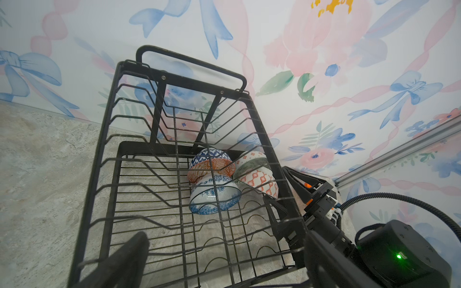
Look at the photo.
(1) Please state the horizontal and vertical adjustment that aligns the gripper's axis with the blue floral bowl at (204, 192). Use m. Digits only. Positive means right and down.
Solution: (-0.043, 0.139)
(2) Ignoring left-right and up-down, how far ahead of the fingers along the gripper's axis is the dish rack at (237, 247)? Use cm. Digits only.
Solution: 17.3
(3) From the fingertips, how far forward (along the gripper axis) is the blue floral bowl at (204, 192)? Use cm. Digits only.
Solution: 20.0
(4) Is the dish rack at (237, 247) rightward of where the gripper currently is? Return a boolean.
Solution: true
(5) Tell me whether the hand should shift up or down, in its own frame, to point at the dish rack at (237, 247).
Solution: down
